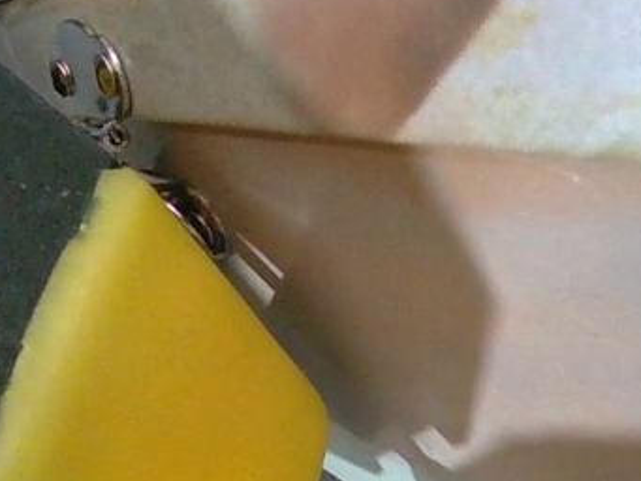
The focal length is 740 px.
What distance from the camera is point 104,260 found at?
0.06 m

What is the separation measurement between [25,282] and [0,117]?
1.5 cm

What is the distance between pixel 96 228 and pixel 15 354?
0.51 inches

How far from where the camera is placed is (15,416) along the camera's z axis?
2.23 inches

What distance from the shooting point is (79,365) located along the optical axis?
59 mm

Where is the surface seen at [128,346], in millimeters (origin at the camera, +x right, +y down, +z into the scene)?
(-17, 9, 63)

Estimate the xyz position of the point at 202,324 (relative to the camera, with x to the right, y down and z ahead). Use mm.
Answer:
(-11, 8, 69)

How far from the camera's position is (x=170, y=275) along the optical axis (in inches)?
2.65

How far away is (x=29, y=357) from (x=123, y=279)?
0.034ft

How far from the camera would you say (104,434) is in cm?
6.0

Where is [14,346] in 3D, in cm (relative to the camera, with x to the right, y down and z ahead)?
(-2.5, 0.9, 5.9)

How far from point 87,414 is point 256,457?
0.02 metres

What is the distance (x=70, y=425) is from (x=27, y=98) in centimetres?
3.0

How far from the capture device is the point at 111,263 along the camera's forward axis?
63mm

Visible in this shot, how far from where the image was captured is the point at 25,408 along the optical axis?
5.7cm

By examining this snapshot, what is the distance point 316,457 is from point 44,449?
0.107 feet

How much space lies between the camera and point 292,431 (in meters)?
0.08

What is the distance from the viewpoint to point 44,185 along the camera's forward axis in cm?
6.5
